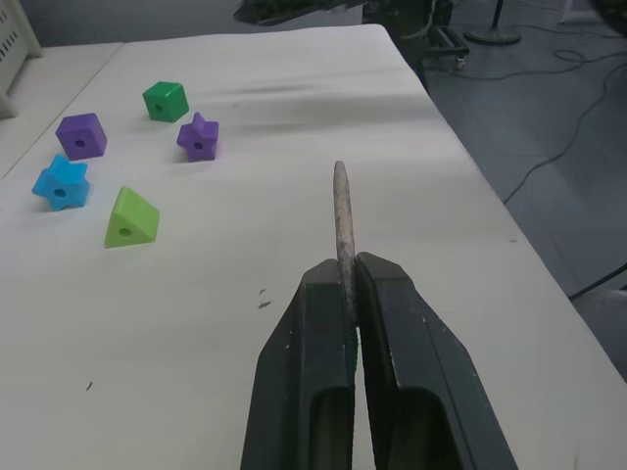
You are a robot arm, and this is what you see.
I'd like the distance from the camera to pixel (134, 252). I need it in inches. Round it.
10in

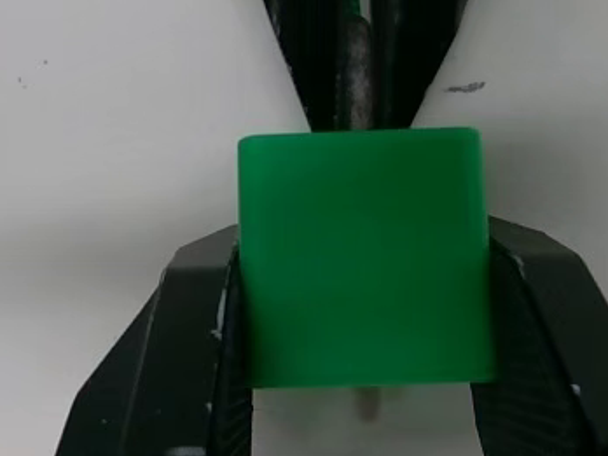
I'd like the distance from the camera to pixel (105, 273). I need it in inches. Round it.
4in

